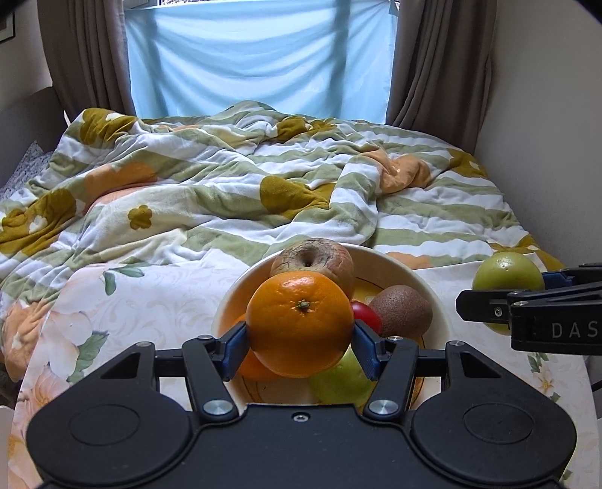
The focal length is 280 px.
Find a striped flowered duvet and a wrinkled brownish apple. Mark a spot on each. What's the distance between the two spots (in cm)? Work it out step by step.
Striped flowered duvet: at (226, 188), depth: about 64.0 cm
Wrinkled brownish apple: at (312, 260), depth: about 22.0 cm
Offset across the image: about 25.7 cm
Depth offset = 64.0 - 22.0 = 42.0 cm
Distance = sqrt(offset across the image^2 + depth offset^2) = sqrt(25.7^2 + 42.0^2) = 49.2 cm
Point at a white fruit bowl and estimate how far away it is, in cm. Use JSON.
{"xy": [440, 312], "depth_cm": 22.1}
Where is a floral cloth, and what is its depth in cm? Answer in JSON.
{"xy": [158, 301], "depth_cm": 26.0}
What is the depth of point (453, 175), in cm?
79.9
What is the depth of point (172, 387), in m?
0.202
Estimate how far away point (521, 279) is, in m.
0.121
